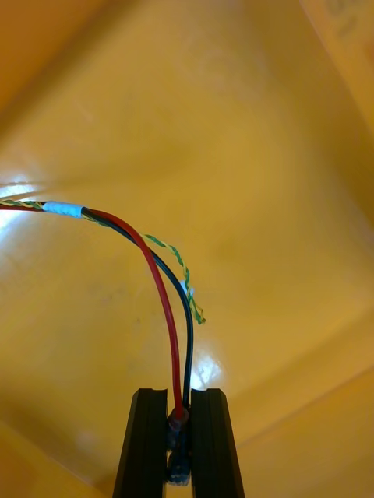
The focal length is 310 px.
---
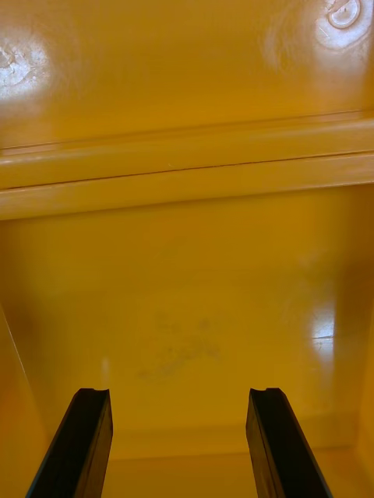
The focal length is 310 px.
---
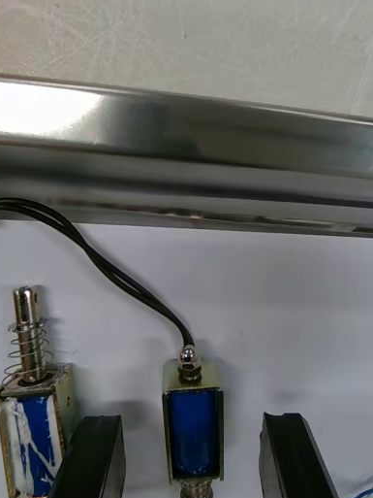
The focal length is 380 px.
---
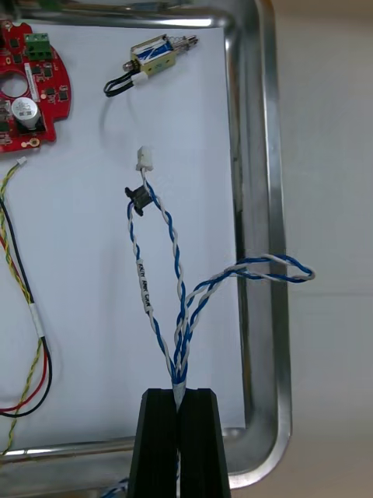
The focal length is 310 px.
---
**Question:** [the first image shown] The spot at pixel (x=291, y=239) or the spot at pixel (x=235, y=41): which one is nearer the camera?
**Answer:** the spot at pixel (x=235, y=41)

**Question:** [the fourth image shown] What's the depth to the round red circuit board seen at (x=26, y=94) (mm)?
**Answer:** approximately 210 mm

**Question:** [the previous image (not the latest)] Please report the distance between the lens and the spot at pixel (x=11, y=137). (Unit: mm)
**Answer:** approximately 67 mm

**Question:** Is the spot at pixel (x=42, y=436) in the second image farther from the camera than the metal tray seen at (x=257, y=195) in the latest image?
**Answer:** yes

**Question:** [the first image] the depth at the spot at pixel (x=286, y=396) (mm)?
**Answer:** approximately 220 mm

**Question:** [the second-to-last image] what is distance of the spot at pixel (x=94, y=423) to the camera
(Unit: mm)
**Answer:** approximately 99 mm

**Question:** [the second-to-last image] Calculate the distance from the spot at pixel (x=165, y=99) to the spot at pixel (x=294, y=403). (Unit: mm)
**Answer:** approximately 97 mm

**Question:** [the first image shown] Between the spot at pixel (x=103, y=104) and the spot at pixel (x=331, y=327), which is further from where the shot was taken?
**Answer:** the spot at pixel (x=331, y=327)

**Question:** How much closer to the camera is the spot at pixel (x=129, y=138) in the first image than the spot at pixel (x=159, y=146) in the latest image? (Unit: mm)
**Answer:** 65 mm

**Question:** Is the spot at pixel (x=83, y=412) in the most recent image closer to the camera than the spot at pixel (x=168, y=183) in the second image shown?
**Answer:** no

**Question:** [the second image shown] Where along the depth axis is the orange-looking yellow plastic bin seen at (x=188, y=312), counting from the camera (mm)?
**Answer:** approximately 250 mm

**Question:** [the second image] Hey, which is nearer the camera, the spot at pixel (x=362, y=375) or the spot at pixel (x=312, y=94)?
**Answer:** the spot at pixel (x=312, y=94)

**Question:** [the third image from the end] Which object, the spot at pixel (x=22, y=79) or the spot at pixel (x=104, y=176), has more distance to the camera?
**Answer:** the spot at pixel (x=22, y=79)

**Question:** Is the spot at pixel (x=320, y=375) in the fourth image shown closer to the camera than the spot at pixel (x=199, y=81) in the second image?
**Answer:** no

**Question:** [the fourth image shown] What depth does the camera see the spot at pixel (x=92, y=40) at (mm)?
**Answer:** approximately 220 mm

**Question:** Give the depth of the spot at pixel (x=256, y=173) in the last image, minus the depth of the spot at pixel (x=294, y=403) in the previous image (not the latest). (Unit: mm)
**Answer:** 94 mm

